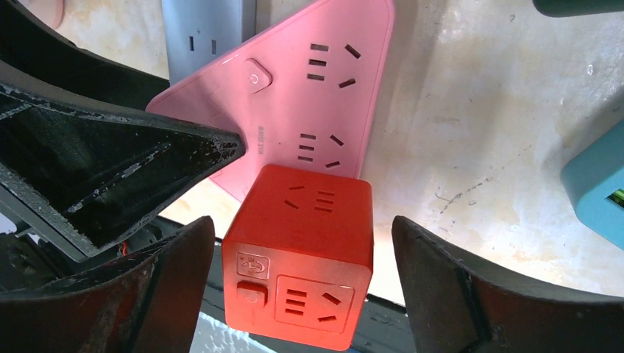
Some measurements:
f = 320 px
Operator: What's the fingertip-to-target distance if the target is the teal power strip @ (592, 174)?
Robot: About 4.6 inches.
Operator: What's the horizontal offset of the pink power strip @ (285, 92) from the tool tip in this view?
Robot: 0.3 inches left to line up with the pink power strip @ (285, 92).
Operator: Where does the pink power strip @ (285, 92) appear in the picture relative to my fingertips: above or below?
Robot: The pink power strip @ (285, 92) appears above the fingertips in the picture.
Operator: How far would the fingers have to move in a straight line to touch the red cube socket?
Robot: 1.1 inches in a straight line.
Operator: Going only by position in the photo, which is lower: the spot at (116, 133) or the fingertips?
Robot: The fingertips are lower in the photo.
